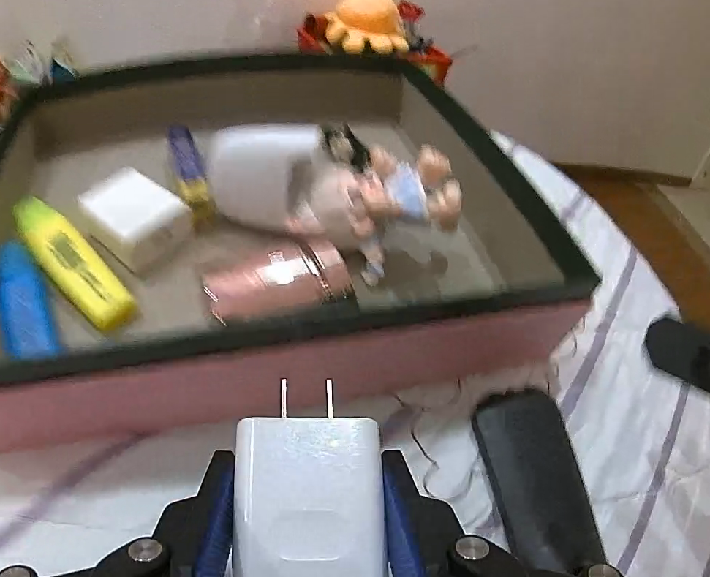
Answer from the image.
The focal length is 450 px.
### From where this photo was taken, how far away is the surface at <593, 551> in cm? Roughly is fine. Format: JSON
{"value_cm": 14}

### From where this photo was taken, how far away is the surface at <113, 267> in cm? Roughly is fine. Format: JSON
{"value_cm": 20}

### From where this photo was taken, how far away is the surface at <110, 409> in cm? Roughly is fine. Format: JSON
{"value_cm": 14}

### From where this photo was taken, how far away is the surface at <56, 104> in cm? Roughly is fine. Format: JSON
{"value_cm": 25}

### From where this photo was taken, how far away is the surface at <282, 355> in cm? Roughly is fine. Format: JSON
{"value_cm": 14}

